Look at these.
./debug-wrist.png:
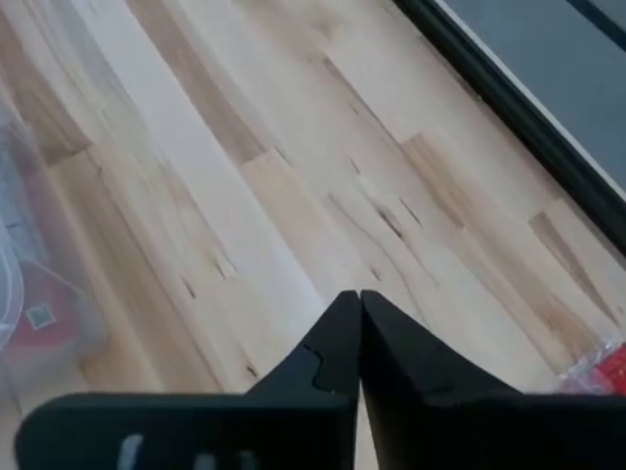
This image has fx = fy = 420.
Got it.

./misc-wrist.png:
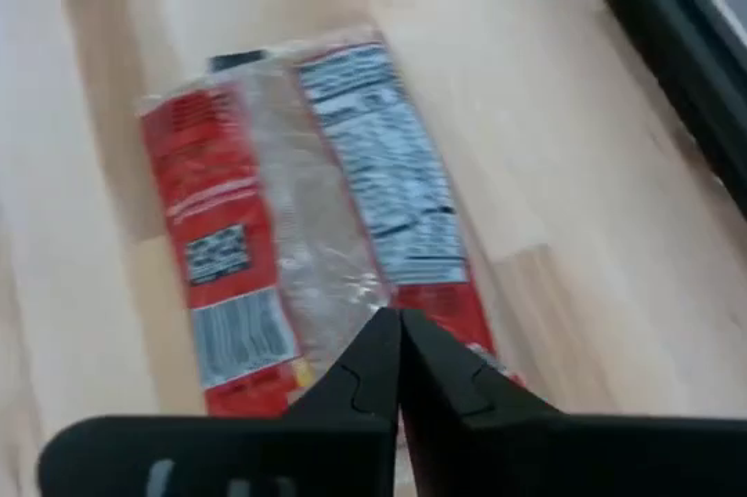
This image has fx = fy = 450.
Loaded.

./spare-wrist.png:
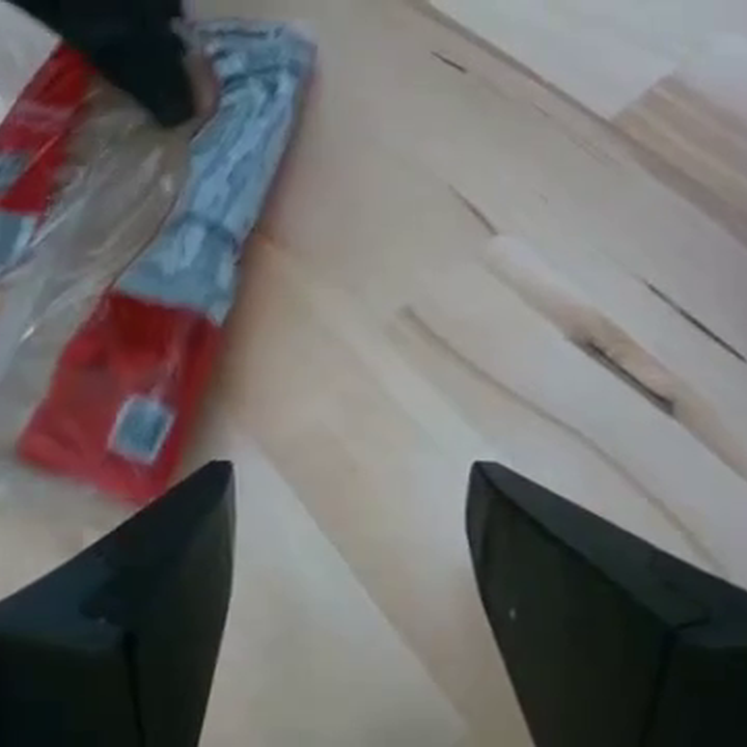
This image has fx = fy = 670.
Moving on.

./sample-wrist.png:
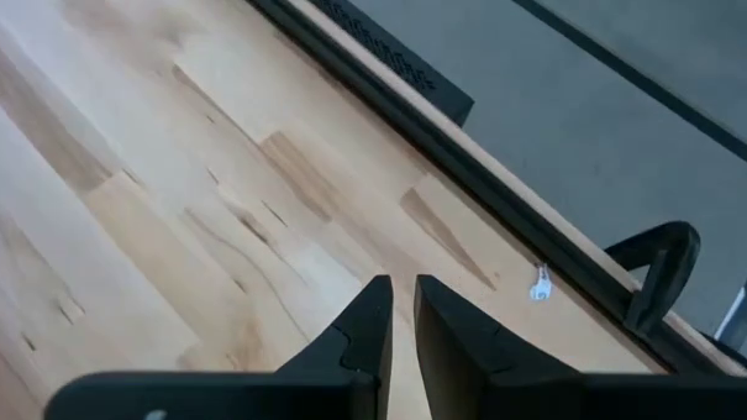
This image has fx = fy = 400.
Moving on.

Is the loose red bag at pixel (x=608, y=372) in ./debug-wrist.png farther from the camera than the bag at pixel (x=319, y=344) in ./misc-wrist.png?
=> yep
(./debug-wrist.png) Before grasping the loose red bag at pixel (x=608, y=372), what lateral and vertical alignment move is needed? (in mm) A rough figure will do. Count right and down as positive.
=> (200, 146)
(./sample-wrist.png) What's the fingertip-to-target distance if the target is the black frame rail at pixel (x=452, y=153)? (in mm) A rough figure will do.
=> 243
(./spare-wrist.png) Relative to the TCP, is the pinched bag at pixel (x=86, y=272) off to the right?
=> nope
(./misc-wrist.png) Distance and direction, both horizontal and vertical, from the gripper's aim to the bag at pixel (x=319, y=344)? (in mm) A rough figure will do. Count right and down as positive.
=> (-23, 29)
